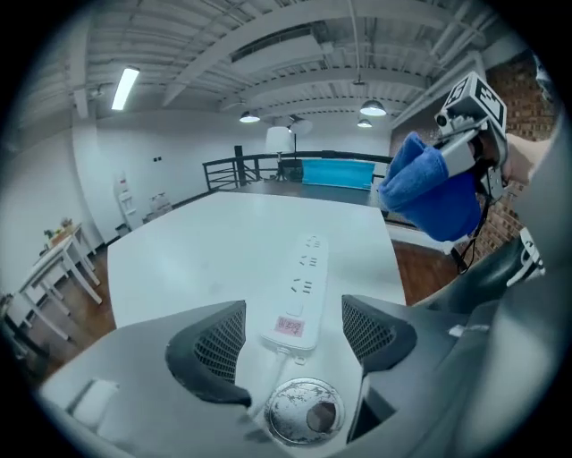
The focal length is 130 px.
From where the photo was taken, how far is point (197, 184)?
3.34 metres

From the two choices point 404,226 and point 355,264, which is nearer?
point 355,264

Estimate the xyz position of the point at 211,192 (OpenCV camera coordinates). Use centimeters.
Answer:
(-177.0, -87.2, 276.8)

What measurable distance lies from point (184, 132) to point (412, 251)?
524.7 centimetres

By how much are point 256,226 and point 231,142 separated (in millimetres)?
4882

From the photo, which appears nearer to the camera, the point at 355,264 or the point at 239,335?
the point at 239,335

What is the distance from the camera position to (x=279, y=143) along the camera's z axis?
30.15 inches

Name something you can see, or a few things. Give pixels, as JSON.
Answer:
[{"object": "strip", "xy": [303, 291]}]

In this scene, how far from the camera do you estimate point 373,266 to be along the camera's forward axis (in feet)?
0.62

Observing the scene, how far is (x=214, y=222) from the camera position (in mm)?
374

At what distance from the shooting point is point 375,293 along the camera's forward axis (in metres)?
0.15

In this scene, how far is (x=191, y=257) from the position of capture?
0.787 ft

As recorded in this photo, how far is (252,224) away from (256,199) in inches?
9.36

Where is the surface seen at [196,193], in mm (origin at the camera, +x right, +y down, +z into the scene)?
(-2696, -1085, 3394)

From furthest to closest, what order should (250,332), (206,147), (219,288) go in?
(206,147) > (219,288) > (250,332)

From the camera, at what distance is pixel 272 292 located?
17.3 centimetres

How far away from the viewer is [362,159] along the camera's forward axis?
126.0 cm

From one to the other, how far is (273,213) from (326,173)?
47.5cm
